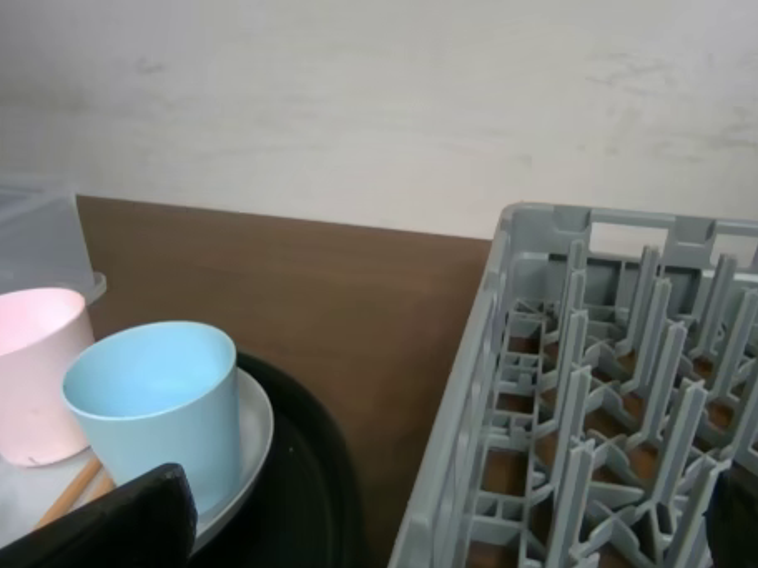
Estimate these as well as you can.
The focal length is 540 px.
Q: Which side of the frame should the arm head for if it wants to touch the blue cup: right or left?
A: left
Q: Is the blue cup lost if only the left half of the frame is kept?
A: no
